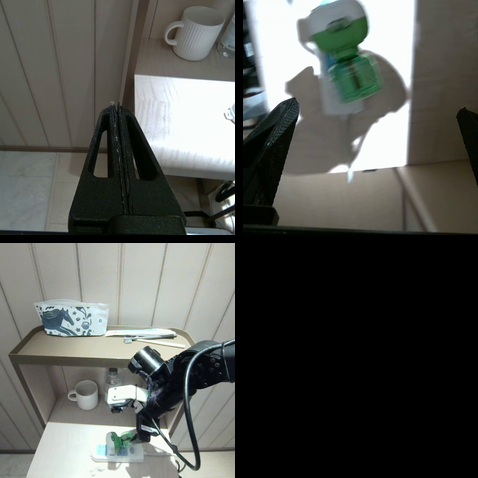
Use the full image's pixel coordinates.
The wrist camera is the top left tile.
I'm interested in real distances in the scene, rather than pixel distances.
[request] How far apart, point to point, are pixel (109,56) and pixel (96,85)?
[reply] Estimated: 0.137 m.
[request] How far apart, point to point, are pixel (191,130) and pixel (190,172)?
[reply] Estimated: 0.085 m.
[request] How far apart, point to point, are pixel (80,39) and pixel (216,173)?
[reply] Estimated: 0.508 m.
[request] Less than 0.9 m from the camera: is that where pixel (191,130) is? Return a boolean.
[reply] True
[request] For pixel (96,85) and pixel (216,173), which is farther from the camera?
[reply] My answer is pixel (96,85).
